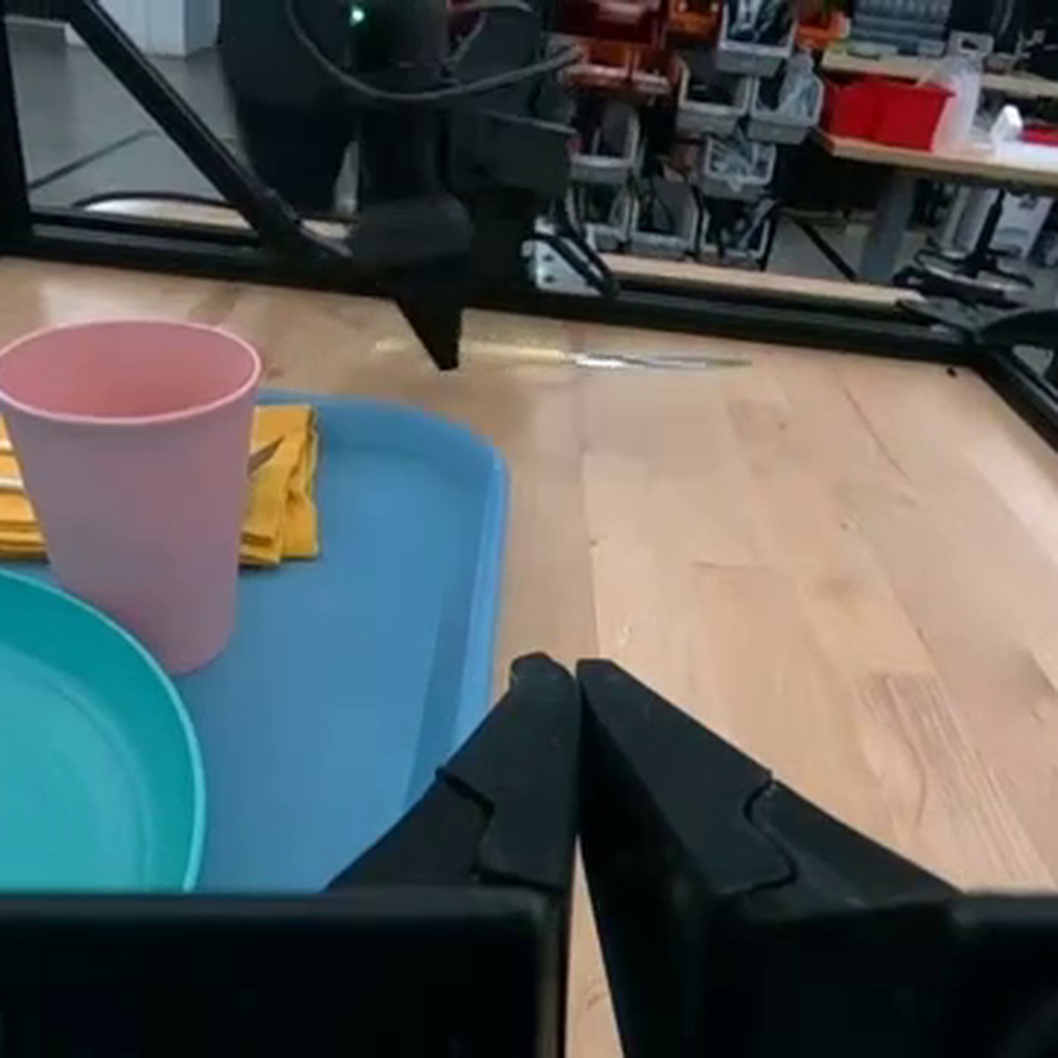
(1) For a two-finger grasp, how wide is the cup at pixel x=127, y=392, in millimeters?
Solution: About 69 millimeters across.
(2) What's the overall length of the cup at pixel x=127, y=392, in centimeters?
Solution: It's 10.2 centimeters long.
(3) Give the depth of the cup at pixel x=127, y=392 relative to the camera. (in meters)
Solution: Estimated at 0.346 meters.
